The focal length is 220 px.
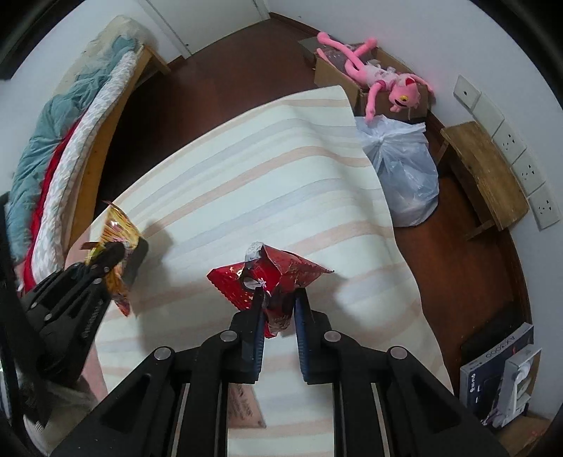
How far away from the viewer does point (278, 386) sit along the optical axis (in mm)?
141

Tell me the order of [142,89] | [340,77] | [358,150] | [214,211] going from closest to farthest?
1. [214,211]
2. [358,150]
3. [340,77]
4. [142,89]

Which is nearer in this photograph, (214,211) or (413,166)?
(214,211)

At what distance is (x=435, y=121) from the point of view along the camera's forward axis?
0.511m

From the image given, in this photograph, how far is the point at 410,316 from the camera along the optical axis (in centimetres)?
14.5

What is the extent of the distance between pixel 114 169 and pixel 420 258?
5.651ft

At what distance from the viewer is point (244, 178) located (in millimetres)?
198

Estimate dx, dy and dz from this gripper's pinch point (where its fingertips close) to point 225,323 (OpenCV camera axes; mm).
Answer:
(-46, 34, 39)

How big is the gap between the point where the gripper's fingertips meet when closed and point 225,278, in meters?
0.036

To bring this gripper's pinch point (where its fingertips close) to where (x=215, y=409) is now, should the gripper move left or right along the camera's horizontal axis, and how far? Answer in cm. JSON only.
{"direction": "left", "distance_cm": 1.8}

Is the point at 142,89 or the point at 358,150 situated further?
the point at 142,89

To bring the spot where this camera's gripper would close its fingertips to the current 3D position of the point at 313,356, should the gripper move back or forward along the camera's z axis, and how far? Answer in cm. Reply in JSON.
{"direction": "back", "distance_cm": 5.9}

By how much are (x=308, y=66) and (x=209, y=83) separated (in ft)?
2.098

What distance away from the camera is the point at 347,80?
1.689ft

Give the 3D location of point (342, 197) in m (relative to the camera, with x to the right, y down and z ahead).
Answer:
(0.051, -0.034, 0.169)

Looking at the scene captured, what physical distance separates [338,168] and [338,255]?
0.270ft

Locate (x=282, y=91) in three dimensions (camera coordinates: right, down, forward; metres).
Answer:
(0.012, -0.689, 0.845)

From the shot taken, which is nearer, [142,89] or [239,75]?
[239,75]

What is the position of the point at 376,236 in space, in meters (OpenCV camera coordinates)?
(0.080, -0.003, 0.167)

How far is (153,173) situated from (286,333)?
0.261 metres

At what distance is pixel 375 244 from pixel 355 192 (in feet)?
0.168

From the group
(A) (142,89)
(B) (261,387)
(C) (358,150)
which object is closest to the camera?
(B) (261,387)

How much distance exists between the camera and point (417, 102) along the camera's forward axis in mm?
420

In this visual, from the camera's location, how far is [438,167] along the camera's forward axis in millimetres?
479

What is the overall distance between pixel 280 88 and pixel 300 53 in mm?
395

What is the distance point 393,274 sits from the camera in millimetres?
156

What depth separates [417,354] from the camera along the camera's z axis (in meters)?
0.128
